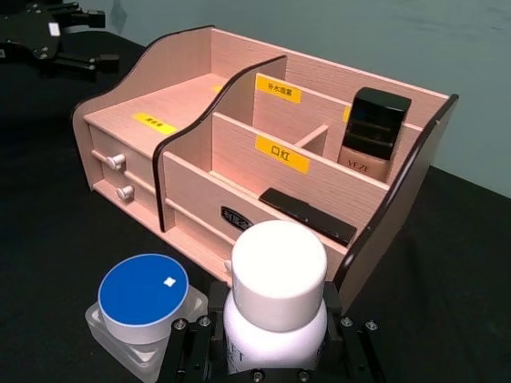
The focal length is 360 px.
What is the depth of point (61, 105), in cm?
52.6
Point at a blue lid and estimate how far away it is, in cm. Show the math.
Pixel: (144, 288)
Edge pixels: (99, 289), (187, 289)
Span in pixels = 187 - 99 = 88 px
Actual span: about 5.3 cm
Depth = focal length * actual span / span in pixels = 360 * 5.3 / 88 = 21.7 cm
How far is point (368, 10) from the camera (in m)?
0.447
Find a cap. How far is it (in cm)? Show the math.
Pixel: (280, 258)
Edge pixels: (279, 220), (279, 331)
Span in pixels = 331 - 220 = 111 px
Actual span: about 3.9 cm
Depth = focal length * actual span / span in pixels = 360 * 3.9 / 111 = 12.6 cm
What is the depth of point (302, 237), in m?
0.130
